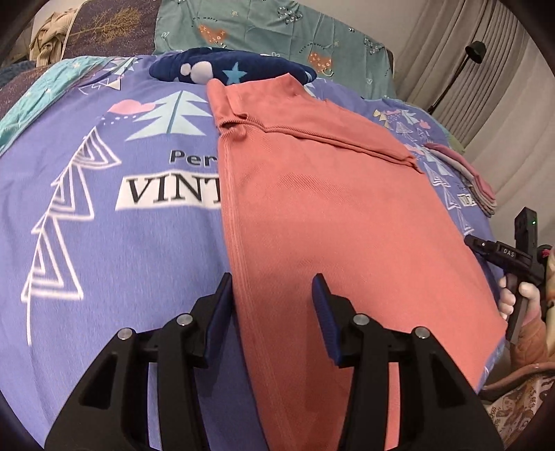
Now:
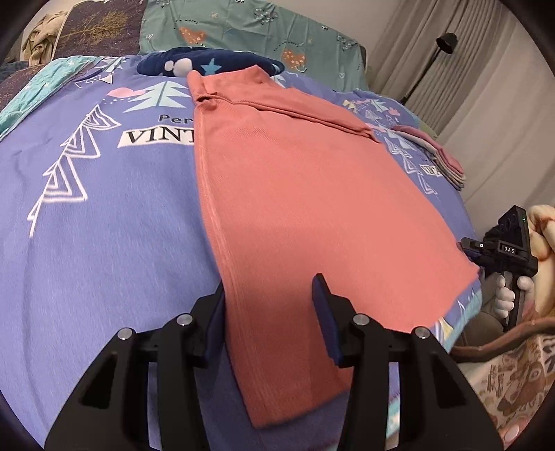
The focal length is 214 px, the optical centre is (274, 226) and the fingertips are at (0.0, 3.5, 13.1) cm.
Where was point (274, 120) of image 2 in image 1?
[319, 155]
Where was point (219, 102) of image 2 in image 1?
[250, 129]
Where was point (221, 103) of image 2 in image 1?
[251, 131]
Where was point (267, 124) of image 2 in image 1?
[312, 163]
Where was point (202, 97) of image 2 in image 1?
[228, 121]
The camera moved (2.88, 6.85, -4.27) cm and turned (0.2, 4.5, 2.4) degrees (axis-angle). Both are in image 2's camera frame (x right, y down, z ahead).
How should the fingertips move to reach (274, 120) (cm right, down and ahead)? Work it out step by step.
Match in image 1: (319, 155)
Lens distortion: too large to triangulate
Estimated depth ≈ 26.8 cm
Right of the camera ≈ 0.0 cm
Down from the camera ≈ -14.5 cm
Offset = (right, down, depth) - fingertips = (0.0, -14.5, 26.8) - (0.0, 3.5, 13.1) = (0.0, -18.0, 13.7) cm
Would closing now pinch that exact spot? no
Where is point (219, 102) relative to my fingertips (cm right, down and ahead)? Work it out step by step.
Match in image 1: (250, 129)
Lens distortion: too large to triangulate
Estimated depth ≈ 24.7 cm
Right of the camera ≈ -7.5 cm
Down from the camera ≈ -16.7 cm
Offset = (right, down, depth) - fingertips = (-7.5, -16.7, 24.7) - (0.0, 3.5, 13.1) = (-7.5, -20.2, 11.6) cm
Would closing now pinch that exact spot? no
